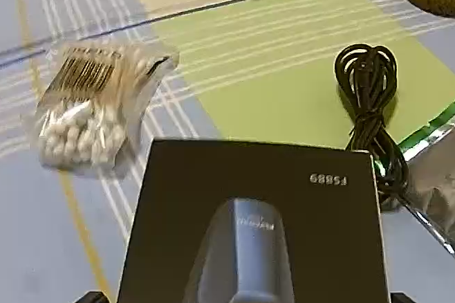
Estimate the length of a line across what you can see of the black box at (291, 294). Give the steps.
Real size ≈ 7.5 cm
Edge pixels: (121, 286), (389, 300)
Size in pixels = sqrt((389 - 121)^2 + (300 - 286)^2) = 268 px
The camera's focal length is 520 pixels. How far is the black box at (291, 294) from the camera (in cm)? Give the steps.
Depth = focal length * real size / size in pixels = 520 * 7.5 / 268 = 14.6 cm
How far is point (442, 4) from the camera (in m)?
0.328
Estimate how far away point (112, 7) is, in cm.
31.6
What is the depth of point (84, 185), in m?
0.225
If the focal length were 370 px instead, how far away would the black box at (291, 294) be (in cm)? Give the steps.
Depth = focal length * real size / size in pixels = 370 * 7.5 / 268 = 10.4 cm
